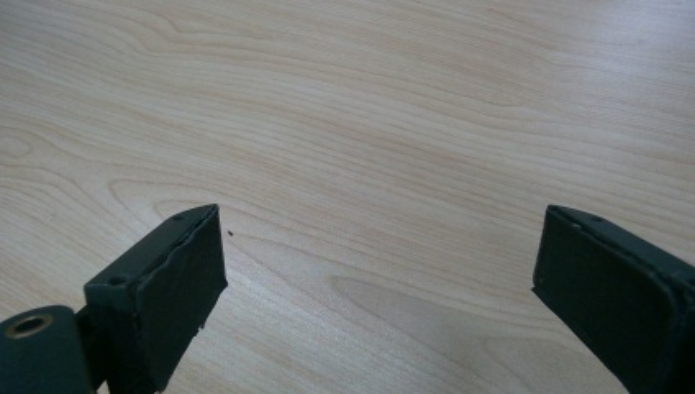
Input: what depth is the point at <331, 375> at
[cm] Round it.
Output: The camera is 12 cm from the point at <331, 375>.
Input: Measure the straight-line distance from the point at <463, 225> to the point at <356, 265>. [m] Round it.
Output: Just about 0.05 m.
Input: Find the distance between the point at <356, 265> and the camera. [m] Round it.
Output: The depth is 0.14 m.
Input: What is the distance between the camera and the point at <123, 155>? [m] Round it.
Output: Depth: 0.18 m.
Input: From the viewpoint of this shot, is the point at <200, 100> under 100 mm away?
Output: Nope
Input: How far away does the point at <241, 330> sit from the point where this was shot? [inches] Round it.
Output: I'd estimate 5 in.
